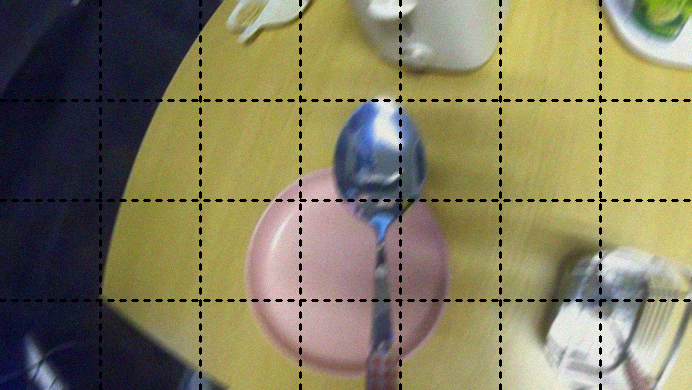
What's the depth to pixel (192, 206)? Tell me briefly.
The scene depth at pixel (192, 206) is 46.4 cm.
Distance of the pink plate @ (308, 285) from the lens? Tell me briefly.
The depth of the pink plate @ (308, 285) is 35.6 cm.
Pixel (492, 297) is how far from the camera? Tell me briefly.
The camera sees pixel (492, 297) at a depth of 28.6 cm.
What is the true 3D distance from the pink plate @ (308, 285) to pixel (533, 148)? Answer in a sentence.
Taking depth into account, the pink plate @ (308, 285) and pixel (533, 148) are 26.2 cm apart.
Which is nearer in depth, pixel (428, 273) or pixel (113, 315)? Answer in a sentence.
Comparing pixel (428, 273) with pixel (113, 315), the nearer to the camera is pixel (428, 273).
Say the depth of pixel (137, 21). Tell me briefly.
Judging by eye, pixel (137, 21) is 75.3 cm from the camera.
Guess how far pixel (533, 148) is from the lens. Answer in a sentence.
In this image, the depth of pixel (533, 148) is roughly 31.1 cm.
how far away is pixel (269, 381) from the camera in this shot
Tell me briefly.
The picture puts pixel (269, 381) at a depth of 35.0 cm.
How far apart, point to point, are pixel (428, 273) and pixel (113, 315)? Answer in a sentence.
The actual distance between pixel (428, 273) and pixel (113, 315) is close to 101.9 cm.
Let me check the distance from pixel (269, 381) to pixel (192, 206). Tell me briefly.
The straight-line distance between pixel (269, 381) and pixel (192, 206) is 26.7 cm.
